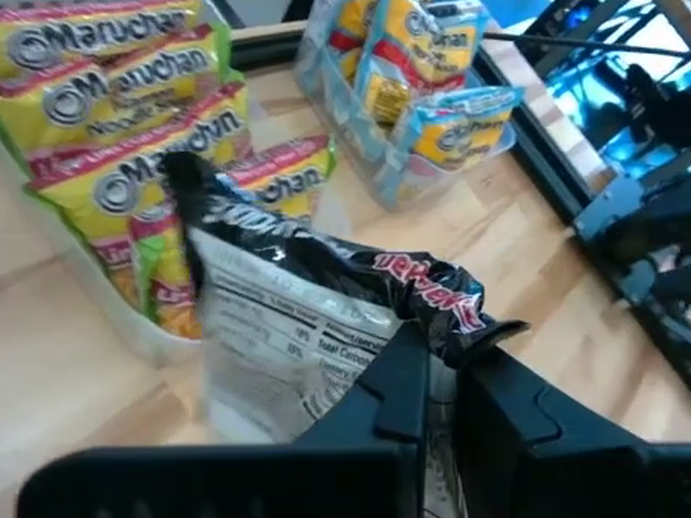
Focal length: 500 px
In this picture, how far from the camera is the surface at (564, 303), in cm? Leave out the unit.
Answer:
54
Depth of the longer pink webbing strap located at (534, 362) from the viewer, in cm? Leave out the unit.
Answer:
not visible
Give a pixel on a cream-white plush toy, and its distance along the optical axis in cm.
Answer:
not found
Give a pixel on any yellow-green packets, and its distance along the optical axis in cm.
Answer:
(110, 126), 28 cm
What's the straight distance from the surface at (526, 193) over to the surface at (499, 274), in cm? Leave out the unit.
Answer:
15
